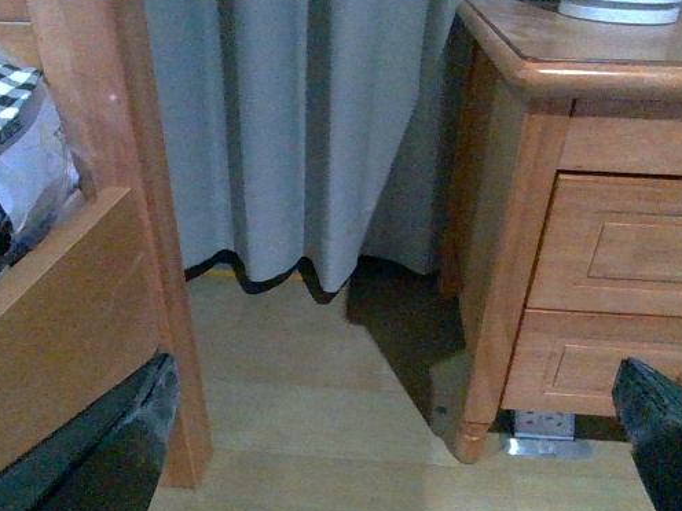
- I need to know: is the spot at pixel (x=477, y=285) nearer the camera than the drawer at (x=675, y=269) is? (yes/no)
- No
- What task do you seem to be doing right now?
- No clear task is visible; the open gripper is just facing a bare patch of floor between pieces of wooden furniture.
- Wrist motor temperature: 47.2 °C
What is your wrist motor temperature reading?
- 47.2 °C
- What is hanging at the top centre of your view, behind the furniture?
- A grey-blue curtain
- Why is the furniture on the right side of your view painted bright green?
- It isn't green; the furniture on the right is a brown wood colour.
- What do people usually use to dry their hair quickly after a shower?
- A hair dryer
